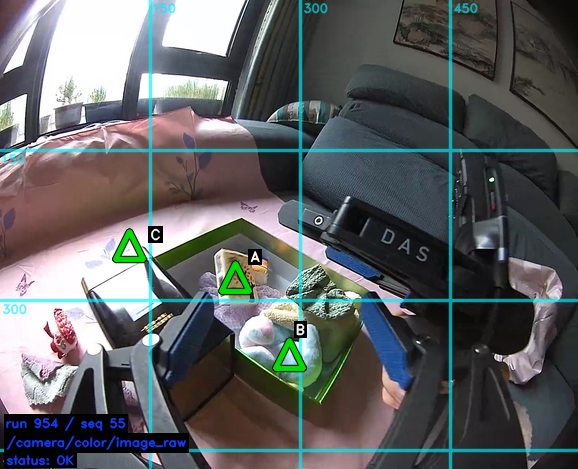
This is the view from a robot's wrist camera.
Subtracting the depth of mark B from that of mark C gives fourteen centimetres.
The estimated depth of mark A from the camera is twenty-nine centimetres.
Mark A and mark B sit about thirteen centimetres from each other.
